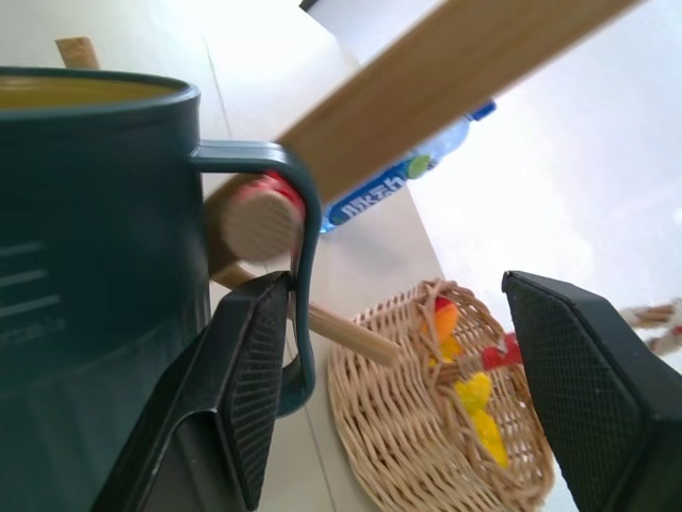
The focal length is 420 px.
Point (x=353, y=412) sits 26 cm from the camera.
Between point (x=333, y=429) and point (x=471, y=58), the one more in the foreground is point (x=471, y=58).
The camera sees point (x=27, y=309) at a depth of 7 cm.
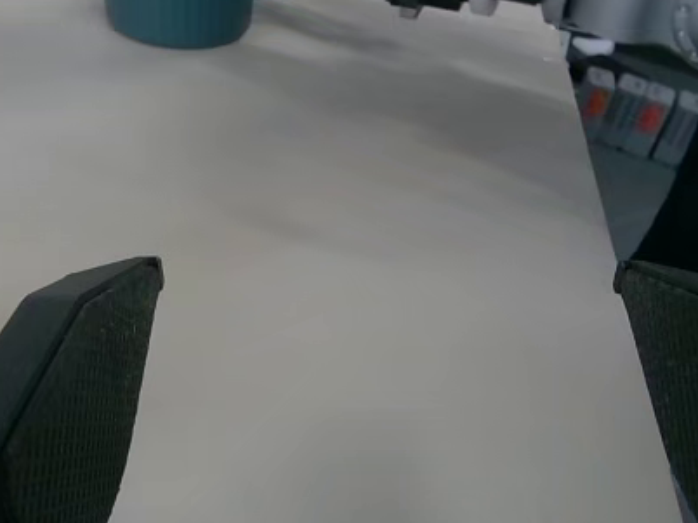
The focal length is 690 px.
Point (x=393, y=278) sits 23 cm from the camera.
Between point (x=32, y=470) and point (x=568, y=249), the one more in the foreground is point (x=32, y=470).
The camera sees point (x=504, y=266) at a depth of 25 cm.
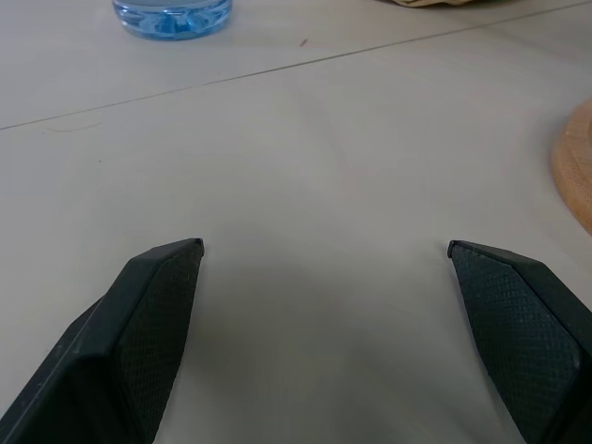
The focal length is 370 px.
Point (x=359, y=201) sits 13 cm from the camera.
The camera sees point (x=479, y=406) at a depth of 8 cm.
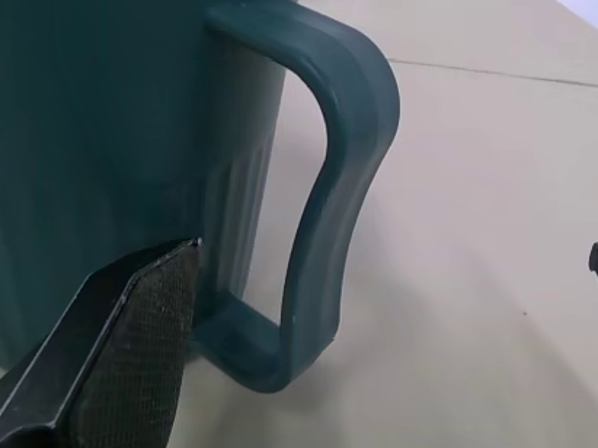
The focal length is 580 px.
Point (x=284, y=29) sits 9 cm from the camera.
The camera sees point (x=498, y=394) at a depth of 14 cm.
